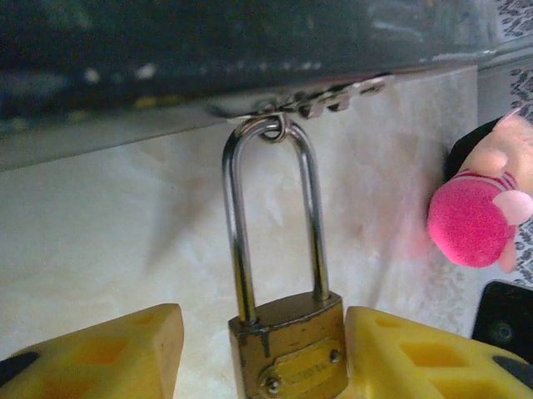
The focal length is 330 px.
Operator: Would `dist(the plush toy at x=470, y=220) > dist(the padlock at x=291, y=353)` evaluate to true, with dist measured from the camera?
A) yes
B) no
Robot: A
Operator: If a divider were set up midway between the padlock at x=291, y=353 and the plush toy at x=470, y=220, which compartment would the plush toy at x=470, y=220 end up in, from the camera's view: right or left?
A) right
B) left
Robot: A
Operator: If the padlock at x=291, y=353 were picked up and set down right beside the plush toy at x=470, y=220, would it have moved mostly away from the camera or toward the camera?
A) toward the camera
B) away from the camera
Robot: B
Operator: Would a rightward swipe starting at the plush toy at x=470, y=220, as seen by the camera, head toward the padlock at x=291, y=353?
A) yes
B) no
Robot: B
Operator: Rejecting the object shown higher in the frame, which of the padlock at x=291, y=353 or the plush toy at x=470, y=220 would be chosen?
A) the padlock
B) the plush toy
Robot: A
